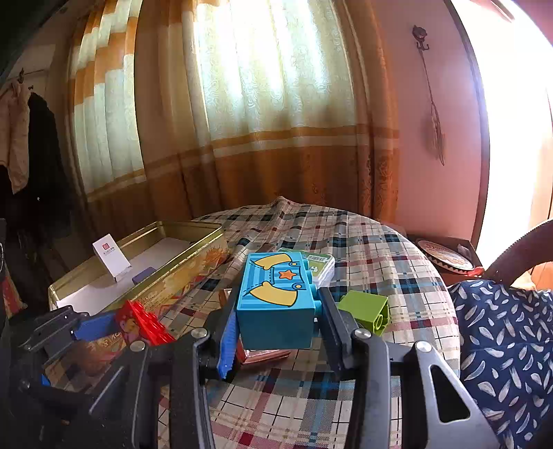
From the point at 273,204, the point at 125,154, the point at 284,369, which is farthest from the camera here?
the point at 125,154

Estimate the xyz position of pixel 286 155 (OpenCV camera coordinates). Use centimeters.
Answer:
(2.6, -27.3, 66.4)

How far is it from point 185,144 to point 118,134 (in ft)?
1.65

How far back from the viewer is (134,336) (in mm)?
96

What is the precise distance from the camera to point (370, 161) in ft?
1.86

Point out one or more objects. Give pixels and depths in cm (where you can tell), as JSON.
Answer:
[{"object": "blue toy brick", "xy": [277, 304], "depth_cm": 9.9}, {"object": "red brick", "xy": [143, 323], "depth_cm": 10.4}, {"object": "blue feather-print cushion", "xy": [501, 338]}, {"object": "open tin", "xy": [180, 242], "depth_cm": 38.2}, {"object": "green brick", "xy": [366, 309], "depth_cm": 15.0}]

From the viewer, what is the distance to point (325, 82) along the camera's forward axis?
57.4 cm

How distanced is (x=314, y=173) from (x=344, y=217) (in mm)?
339

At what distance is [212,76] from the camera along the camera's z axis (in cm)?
56.7

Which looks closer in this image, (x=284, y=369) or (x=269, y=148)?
(x=284, y=369)

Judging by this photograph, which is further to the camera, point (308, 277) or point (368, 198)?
point (368, 198)

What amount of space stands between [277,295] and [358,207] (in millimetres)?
613

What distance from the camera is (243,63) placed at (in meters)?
0.54

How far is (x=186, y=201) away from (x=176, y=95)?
0.47 metres

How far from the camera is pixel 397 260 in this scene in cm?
23.5

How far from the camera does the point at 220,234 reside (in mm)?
305

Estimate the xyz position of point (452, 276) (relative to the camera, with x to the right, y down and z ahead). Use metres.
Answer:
(0.526, 0.116, 0.477)

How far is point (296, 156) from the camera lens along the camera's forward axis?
64.6 cm
